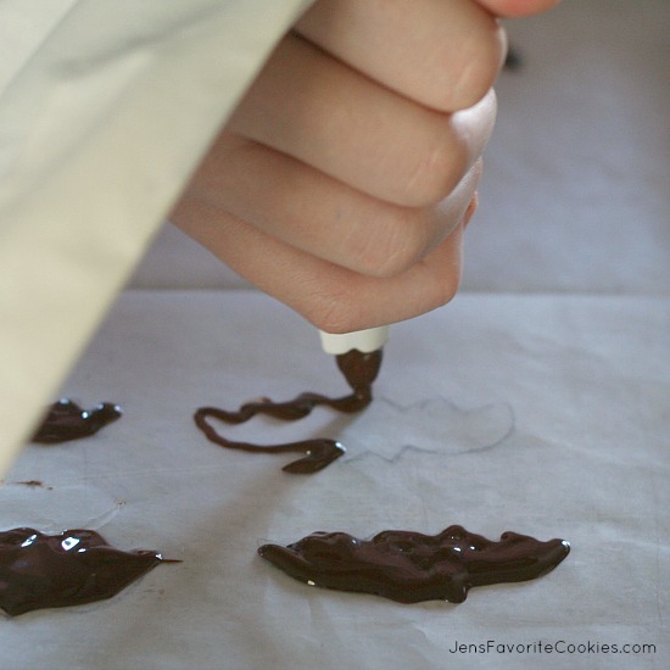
range to the melted chocolate at (x=414, y=563): 330 mm.
closer to viewer the spot at (x=369, y=414) vs the spot at (x=302, y=93): The spot at (x=302, y=93).
depth of the spot at (x=243, y=264): 337 mm.
depth to the spot at (x=238, y=345): 407 mm.
straight-line distance the melted chocolate at (x=414, y=563) to the spot at (x=238, y=345): 101 mm.
d(the spot at (x=302, y=93), the spot at (x=369, y=414)): 115 mm.
